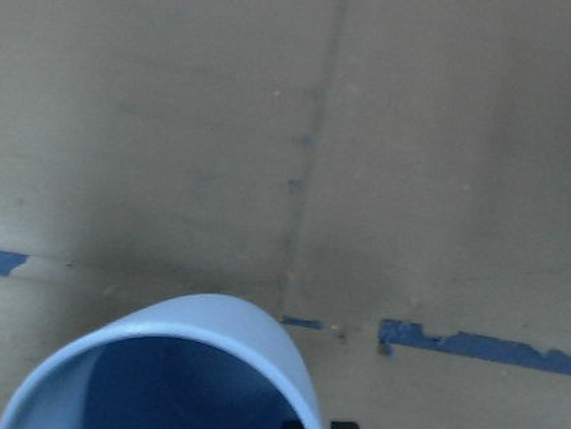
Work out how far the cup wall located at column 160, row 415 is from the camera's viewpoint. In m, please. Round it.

0.22 m.

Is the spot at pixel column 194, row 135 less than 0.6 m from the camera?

Yep.

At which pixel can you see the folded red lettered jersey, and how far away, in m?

I can't tell, because I don't see any folded red lettered jersey.

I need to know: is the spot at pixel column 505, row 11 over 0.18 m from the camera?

Yep.

